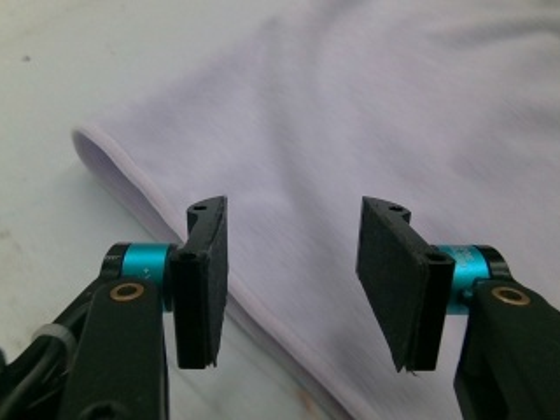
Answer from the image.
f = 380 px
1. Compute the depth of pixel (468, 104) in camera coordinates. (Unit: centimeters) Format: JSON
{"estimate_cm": 23.3}
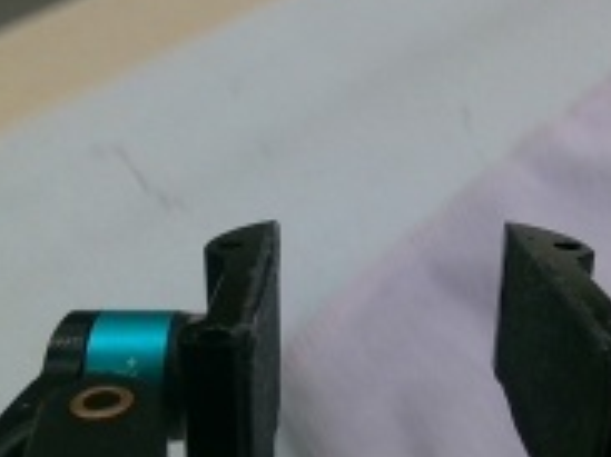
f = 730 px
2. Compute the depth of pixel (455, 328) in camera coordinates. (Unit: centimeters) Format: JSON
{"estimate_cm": 20.5}
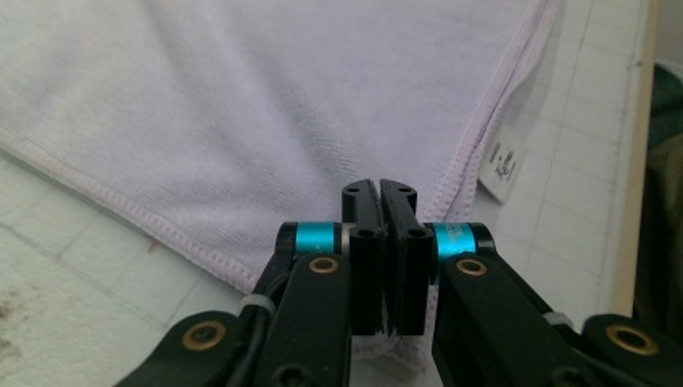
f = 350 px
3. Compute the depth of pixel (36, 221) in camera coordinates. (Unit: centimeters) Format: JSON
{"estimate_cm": 12.3}
